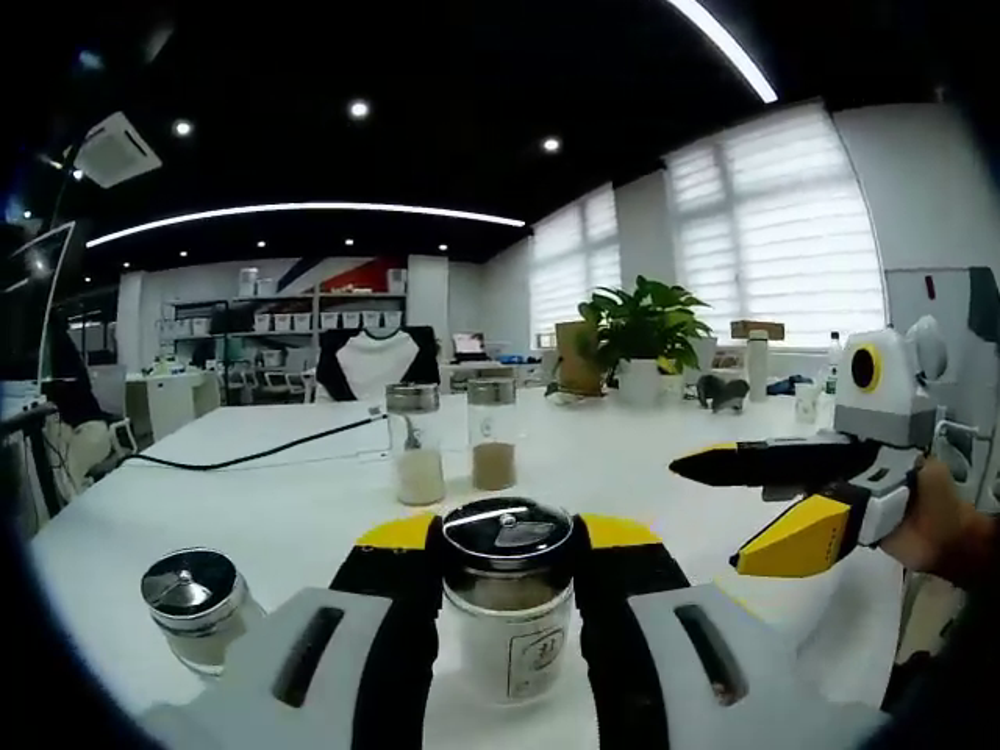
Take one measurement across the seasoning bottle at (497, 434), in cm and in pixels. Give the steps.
Real span ≈ 5.0 cm
Edges: (469, 434), (514, 434)
Span in the image = 514 − 469 = 45 px
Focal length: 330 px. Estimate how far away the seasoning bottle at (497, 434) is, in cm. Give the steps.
Depth = focal length × real span / span in the image = 330 × 5.0 / 45 = 36.7 cm
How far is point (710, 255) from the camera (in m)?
2.089
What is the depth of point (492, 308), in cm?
536.8
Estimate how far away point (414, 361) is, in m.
1.141
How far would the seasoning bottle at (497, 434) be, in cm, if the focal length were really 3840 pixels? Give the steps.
Depth = focal length × real span / span in the image = 3840 × 5.0 / 45 = 426.7 cm
